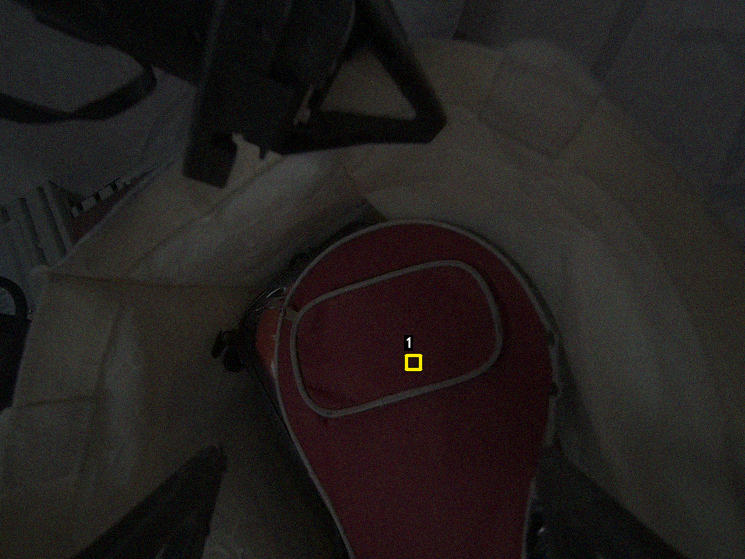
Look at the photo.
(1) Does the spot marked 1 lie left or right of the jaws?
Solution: Right
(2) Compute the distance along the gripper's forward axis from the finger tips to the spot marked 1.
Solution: 0.11 metres
